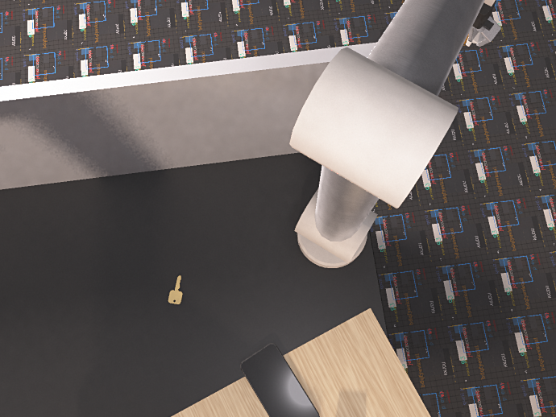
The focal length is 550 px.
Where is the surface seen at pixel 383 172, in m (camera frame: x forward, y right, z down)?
(0.420, 0.081, -0.027)

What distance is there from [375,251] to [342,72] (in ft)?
4.384

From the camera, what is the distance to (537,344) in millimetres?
1639

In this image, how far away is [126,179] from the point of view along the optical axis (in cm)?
104.4

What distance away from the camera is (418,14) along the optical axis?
50.0cm

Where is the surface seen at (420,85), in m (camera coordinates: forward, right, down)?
(0.450, 0.117, -0.101)

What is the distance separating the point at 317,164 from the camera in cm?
104.7

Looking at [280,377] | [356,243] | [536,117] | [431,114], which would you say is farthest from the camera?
[536,117]

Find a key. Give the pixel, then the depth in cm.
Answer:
(176, 293), 99.0 cm

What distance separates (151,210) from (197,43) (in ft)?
3.378

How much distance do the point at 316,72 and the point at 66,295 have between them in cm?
60.2

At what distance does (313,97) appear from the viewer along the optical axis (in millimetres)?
419

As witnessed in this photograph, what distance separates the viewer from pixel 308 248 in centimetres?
97.4

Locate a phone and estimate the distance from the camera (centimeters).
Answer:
[280,391], 94.3 centimeters

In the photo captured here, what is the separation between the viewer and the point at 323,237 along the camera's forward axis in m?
0.879

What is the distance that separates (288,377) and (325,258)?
0.692 feet

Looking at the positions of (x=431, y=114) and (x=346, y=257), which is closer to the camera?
(x=431, y=114)

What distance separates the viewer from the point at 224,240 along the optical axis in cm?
101.5

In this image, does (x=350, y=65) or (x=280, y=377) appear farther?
(x=280, y=377)
